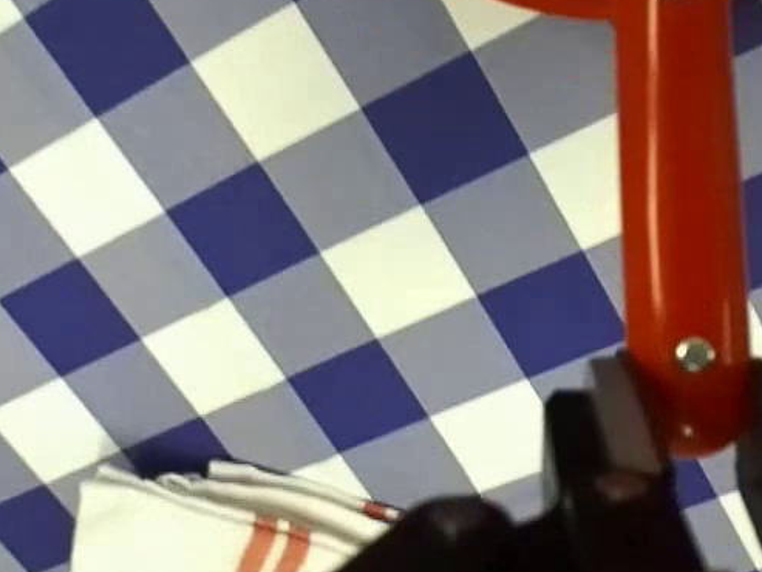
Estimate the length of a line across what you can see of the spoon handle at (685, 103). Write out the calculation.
Actual size ≈ 1.6 cm
Edges: (618, 107), (733, 101)
Size in pixels = sqrt((733 - 618)^2 + (107 - 101)^2) = 115 px
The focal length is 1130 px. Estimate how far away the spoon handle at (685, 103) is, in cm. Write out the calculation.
Distance from the camera = focal length * actual size / size in pixels = 1130 * 1.6 / 115 = 15.7 cm
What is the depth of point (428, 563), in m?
0.11
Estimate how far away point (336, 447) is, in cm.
45.8
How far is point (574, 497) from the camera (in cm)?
12.9
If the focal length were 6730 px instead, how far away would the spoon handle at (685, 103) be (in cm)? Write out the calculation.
Distance from the camera = focal length * actual size / size in pixels = 6730 * 1.6 / 115 = 93.6 cm
